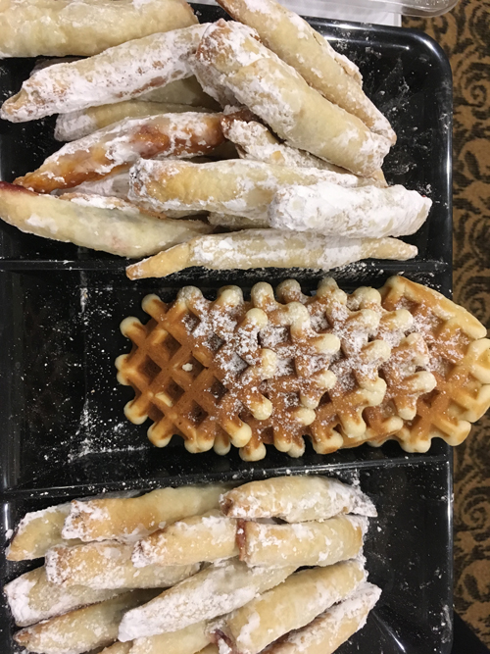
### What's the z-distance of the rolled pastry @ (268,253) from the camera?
Approximately 28.3 cm.

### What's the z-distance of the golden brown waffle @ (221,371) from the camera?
Approximately 30.4 cm.

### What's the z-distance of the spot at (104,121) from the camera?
Approximately 28.4 cm.

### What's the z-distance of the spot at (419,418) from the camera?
Approximately 32.8 cm.

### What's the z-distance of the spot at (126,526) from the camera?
Approximately 29.5 cm.

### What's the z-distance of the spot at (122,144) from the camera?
Approximately 27.0 cm.

